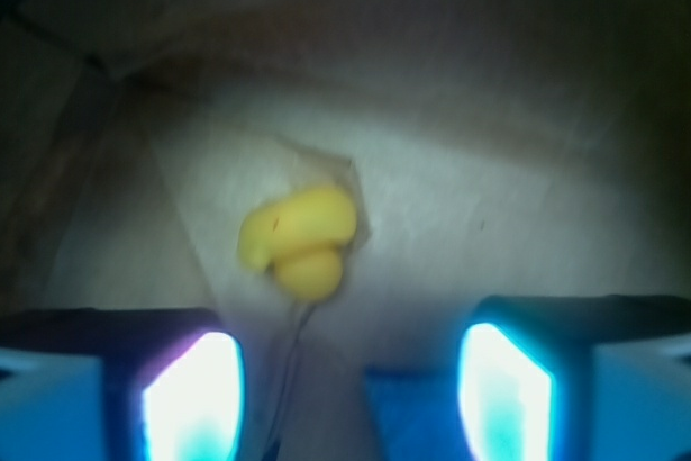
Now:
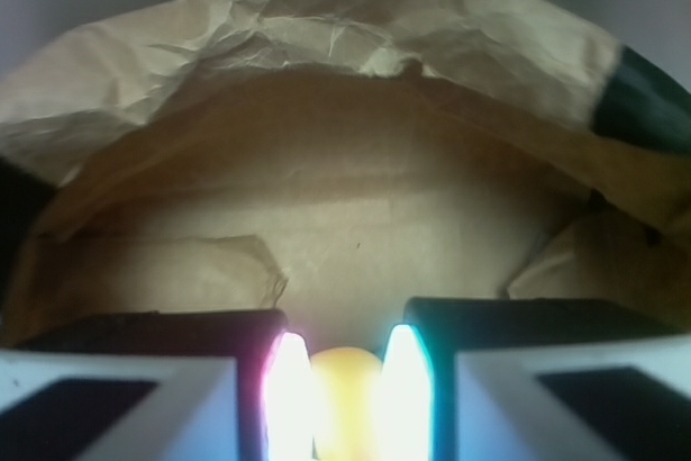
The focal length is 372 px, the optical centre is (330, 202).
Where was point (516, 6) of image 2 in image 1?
out of view
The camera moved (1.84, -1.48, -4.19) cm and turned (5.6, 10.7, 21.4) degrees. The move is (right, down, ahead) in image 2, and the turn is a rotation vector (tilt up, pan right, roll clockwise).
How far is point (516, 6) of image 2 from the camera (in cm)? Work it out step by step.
Same point in image 1: out of view, so can't triangulate
Estimated depth ≈ 6.5 cm
